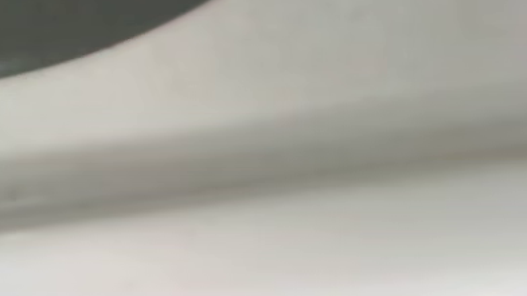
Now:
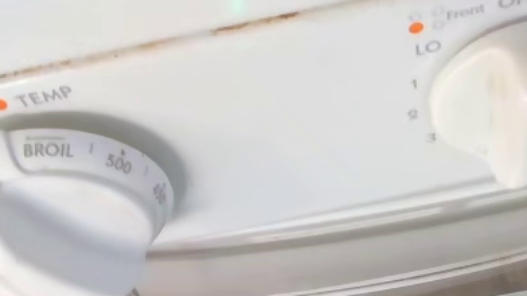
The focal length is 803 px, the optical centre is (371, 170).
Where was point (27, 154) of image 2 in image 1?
out of view
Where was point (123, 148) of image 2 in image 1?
out of view
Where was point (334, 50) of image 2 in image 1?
out of view
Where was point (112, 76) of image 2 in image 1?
out of view
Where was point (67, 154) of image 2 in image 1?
out of view
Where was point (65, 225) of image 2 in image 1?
out of view
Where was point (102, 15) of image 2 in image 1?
out of view
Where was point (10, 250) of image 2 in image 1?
out of view
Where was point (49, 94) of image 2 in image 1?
out of view
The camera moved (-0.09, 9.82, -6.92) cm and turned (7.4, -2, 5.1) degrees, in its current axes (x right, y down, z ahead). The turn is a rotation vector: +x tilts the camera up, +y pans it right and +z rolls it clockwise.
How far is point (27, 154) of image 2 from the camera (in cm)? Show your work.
In image 1: out of view, so can't triangulate
Depth ≈ 19.9 cm
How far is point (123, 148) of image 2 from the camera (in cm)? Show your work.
In image 1: out of view, so can't triangulate
Depth ≈ 21.1 cm
